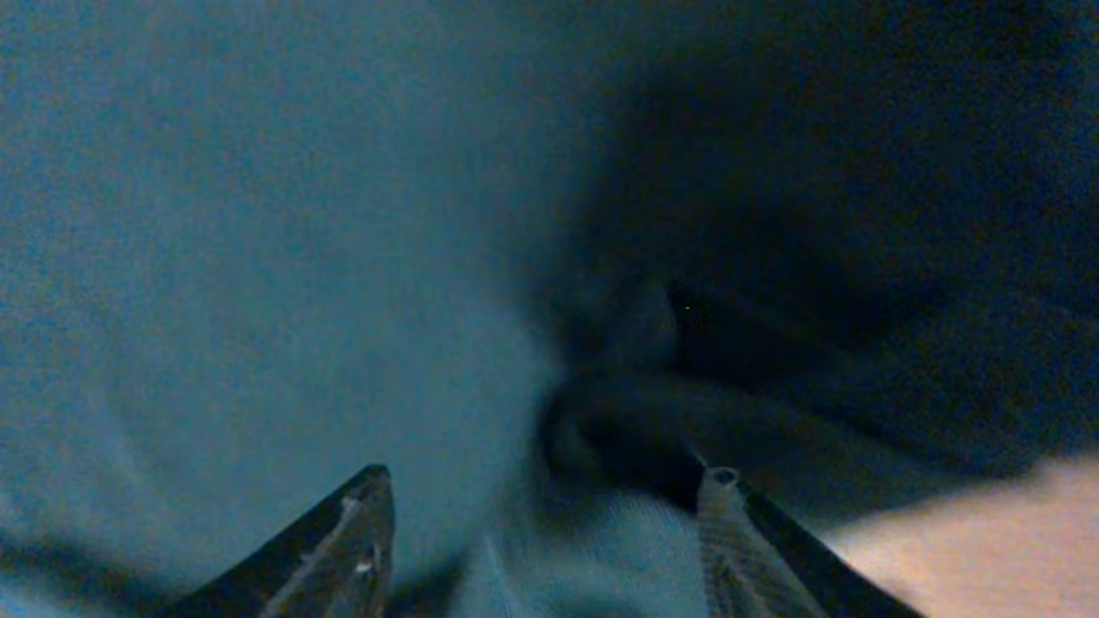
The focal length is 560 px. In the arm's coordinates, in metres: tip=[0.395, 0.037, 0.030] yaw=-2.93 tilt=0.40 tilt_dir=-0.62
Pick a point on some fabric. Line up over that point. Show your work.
Fabric: at (327, 265)
Going straight down, the gripper lands at: (591, 430)
Error right in the image ≈ -0.072 m
Error up in the image ≈ 0.038 m
Image right, in the arm's axes = (cos(yaw), sin(yaw)) = (cos(-2.93), sin(-2.93)) = (-0.978, -0.210)
Image up, in the arm's axes = (-sin(yaw), cos(yaw)) = (0.210, -0.978)
Move = error right × image right + error up × image up = -0.072 × (-0.978, -0.210) + 0.038 × (0.210, -0.978) = (0.078, -0.022) m
New position = tip + move = (0.395, 0.037) + (0.078, -0.022) = (0.473, 0.015) m
Distance to move = √(0.078² + (-0.022)²) = 0.081 m
Already lined up (within 0.02 m)? 0.081 ≥ 0.02, so no
